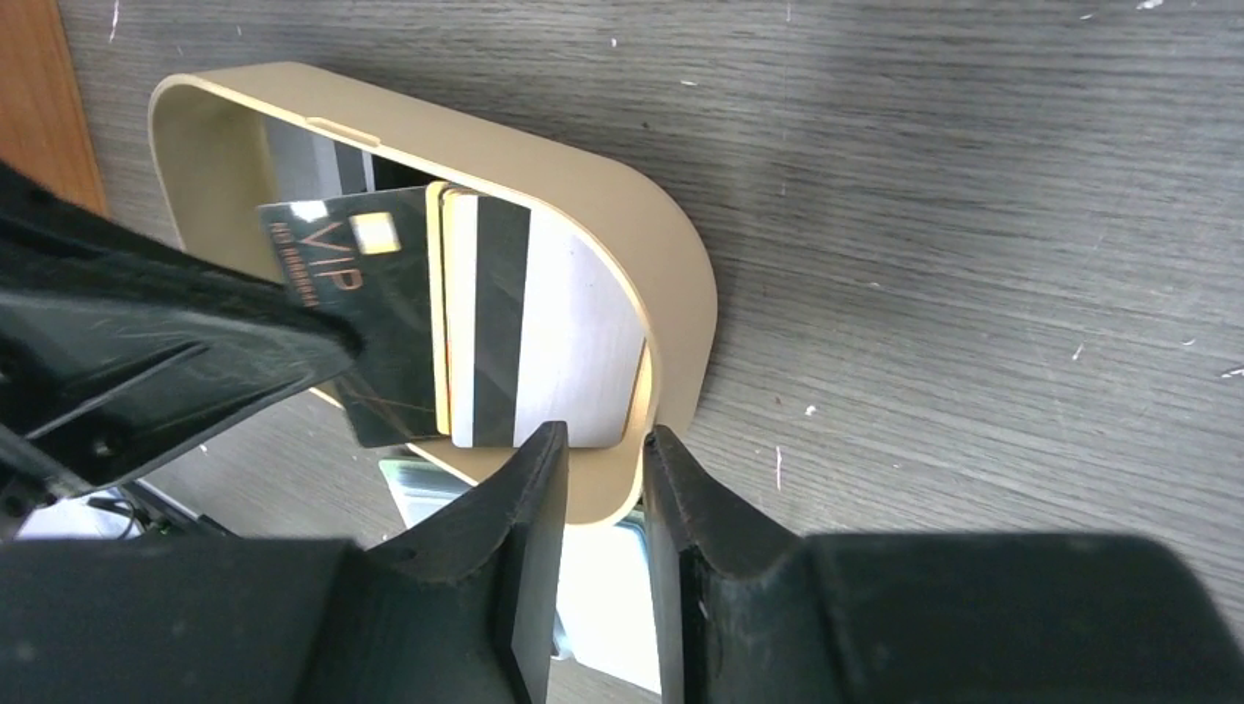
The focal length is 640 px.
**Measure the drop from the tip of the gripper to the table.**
4.9 cm.

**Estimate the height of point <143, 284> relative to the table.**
8.5 cm.

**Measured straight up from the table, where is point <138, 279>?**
8.5 cm.

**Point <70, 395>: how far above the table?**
10.5 cm.

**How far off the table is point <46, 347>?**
10.5 cm.

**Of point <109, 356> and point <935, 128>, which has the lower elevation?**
Point <935, 128>.

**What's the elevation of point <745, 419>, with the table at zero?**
0.0 cm.

